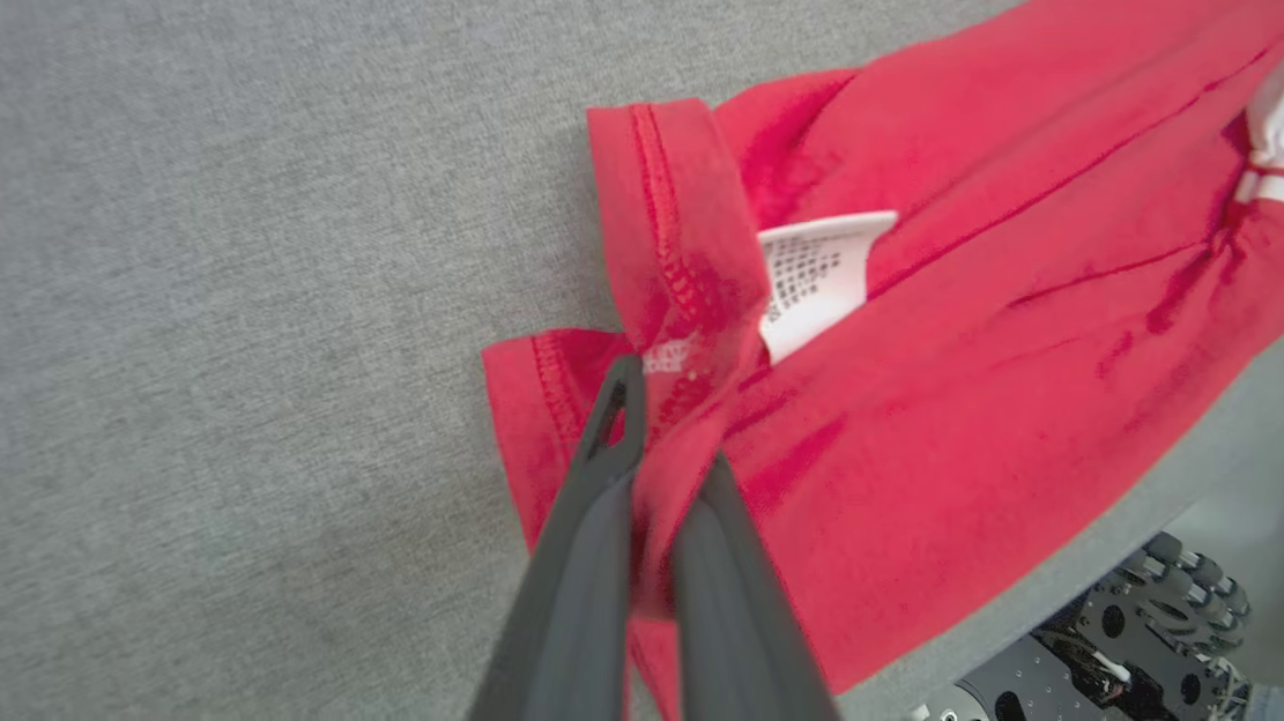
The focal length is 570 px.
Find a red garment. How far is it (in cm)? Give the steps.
Location: (1085, 285)
Edge pixels: (868, 65), (1043, 558)
Apparent size = √((1043 − 868)² + (558 − 65)²) = 523 px
Real size ≈ 15.1 cm
Distance = focal length × real size ÷ apparent size = 570 × 15.1 ÷ 523 = 16.5 cm
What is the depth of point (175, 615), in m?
0.12
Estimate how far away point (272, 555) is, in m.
0.12
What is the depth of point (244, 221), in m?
0.13
